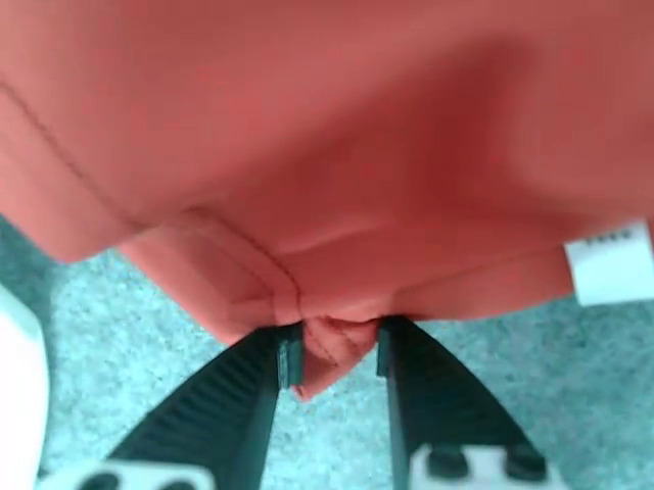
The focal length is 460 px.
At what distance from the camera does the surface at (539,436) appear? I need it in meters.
Depth: 0.154 meters.

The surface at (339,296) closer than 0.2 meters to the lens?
Yes

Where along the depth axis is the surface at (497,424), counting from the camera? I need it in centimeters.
Close to 8.7 centimeters.

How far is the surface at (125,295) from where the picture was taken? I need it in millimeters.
121 millimeters from the camera.

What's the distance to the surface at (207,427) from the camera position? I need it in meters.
Around 0.089 meters.

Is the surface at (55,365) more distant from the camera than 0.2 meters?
No

